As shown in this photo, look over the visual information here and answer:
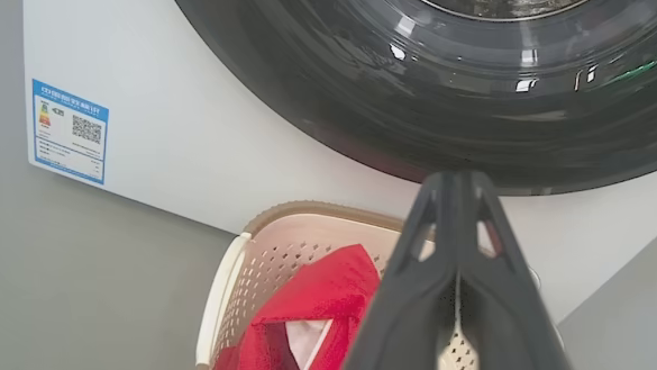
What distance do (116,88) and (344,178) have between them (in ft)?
0.71

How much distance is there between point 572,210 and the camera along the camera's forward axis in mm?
505

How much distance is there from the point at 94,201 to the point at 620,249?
0.56m

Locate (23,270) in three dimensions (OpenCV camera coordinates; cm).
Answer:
(-27.5, 7.7, 58.4)

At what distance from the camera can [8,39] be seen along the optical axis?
0.78 m

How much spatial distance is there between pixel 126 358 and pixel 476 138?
367mm

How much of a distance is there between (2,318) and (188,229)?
175mm

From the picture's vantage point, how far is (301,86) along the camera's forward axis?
0.44m

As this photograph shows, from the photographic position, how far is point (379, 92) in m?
0.43

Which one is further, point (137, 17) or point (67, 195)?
point (67, 195)

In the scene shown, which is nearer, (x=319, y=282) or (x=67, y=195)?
(x=319, y=282)

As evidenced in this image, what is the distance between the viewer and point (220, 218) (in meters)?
0.62

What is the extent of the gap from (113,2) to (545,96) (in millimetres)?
351

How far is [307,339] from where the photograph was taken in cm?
46.0

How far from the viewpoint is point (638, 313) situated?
77.2 cm

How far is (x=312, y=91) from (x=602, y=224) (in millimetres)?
313

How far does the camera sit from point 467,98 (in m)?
0.42

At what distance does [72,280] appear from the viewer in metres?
0.59

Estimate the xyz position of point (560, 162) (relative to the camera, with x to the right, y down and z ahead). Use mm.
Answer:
(189, -16, 421)

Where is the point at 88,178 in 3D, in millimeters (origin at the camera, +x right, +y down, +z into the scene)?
(-237, -8, 624)
